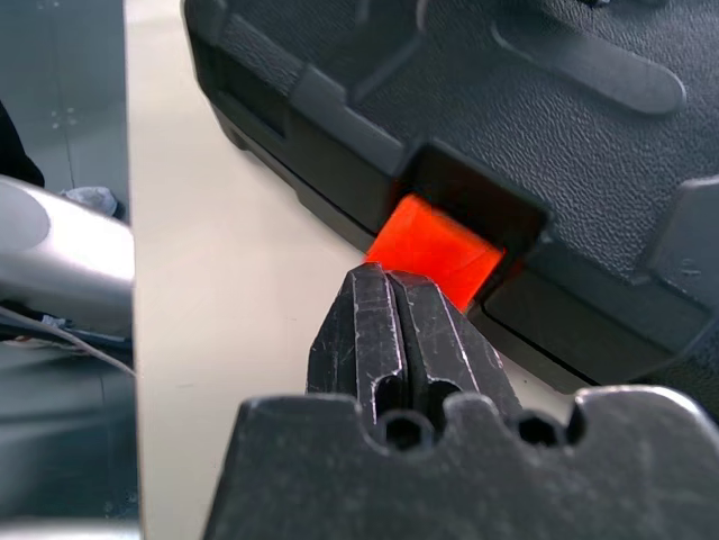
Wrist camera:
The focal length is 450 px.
> I'd like to know the distance between the orange latch at (x=437, y=248) and the spot at (x=258, y=111). No need to be exact.
7 cm
> Depth of the orange latch at (x=437, y=248) from the viewer? No need to be exact.
12 cm
> From where the camera stands, is the spot at (x=240, y=188) or the spot at (x=258, y=111) closer?
the spot at (x=258, y=111)
> What's the depth to the spot at (x=381, y=468)? No need to be exact.
4 cm
